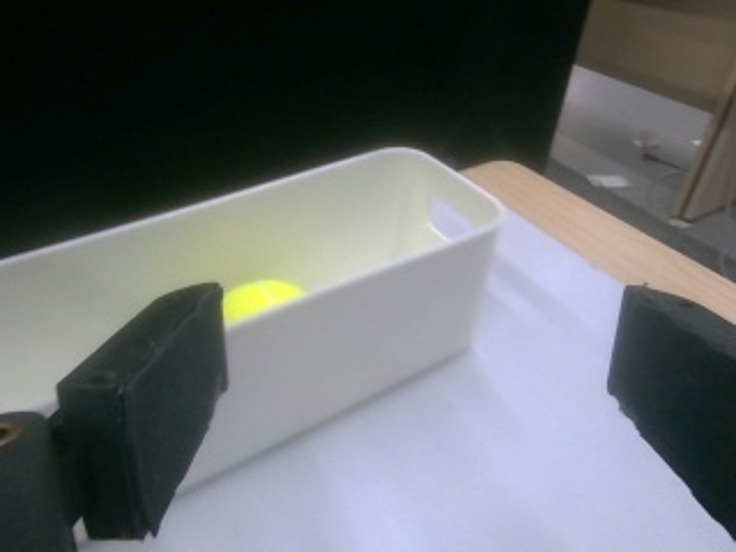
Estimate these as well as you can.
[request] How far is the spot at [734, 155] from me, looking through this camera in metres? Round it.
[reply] 1.45 meters
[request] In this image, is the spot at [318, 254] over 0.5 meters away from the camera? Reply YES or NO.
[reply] NO
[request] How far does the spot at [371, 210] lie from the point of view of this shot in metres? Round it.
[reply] 0.31 meters
